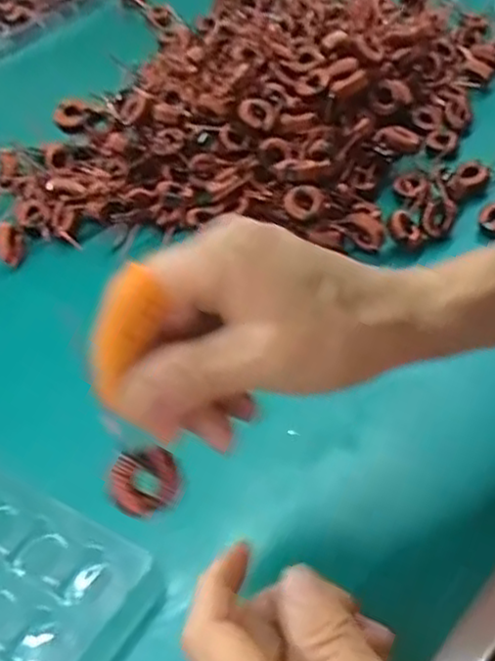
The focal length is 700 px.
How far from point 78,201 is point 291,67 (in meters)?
0.192

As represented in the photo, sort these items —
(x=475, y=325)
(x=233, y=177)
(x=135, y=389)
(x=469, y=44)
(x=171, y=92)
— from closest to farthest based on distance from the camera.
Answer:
(x=135, y=389)
(x=475, y=325)
(x=233, y=177)
(x=171, y=92)
(x=469, y=44)

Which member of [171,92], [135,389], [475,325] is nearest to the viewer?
[135,389]

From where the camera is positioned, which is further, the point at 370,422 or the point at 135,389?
the point at 370,422

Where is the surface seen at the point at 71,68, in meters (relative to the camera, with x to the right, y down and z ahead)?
(-0.157, -0.238, 0.690)

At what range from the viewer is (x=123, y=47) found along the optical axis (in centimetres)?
70.0

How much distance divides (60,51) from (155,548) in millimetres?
555

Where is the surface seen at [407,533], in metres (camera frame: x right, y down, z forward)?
(0.090, 0.114, 0.374)

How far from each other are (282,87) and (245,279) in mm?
343

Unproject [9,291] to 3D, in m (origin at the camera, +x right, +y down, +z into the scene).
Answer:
(-0.163, -0.025, 0.513)

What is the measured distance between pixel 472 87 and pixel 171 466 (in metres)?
0.478

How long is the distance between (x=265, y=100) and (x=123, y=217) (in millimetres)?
132

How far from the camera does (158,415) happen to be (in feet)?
0.841

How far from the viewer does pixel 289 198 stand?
0.469 metres

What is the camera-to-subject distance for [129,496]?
265mm

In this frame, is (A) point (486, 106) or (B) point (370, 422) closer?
(B) point (370, 422)

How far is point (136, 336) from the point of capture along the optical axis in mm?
254

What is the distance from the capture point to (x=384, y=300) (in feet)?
0.861

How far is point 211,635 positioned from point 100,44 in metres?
0.625

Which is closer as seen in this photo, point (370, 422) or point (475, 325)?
point (475, 325)

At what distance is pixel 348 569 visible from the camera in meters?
0.369

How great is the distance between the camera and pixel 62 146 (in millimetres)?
584

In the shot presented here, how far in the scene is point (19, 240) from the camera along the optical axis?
0.519 m
